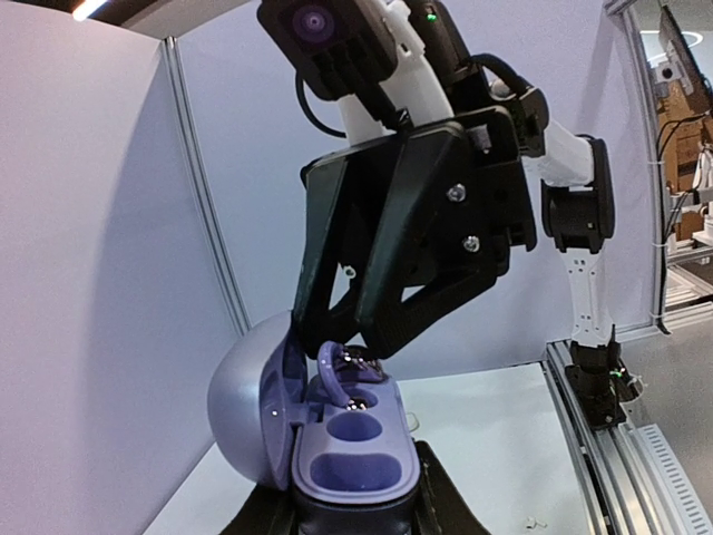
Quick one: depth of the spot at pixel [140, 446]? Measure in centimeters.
55.1 cm.
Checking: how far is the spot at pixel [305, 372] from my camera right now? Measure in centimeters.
9.8 cm.
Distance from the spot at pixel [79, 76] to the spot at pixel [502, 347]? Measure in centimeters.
105.1 cm.
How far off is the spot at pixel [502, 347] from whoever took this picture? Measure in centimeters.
81.2 cm.
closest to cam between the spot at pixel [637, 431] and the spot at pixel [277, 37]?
The spot at pixel [277, 37].
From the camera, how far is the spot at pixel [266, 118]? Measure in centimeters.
79.2 cm.
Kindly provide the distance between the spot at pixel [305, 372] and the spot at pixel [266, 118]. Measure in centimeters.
79.7 cm.
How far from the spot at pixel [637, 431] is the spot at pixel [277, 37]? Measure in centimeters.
69.4 cm.
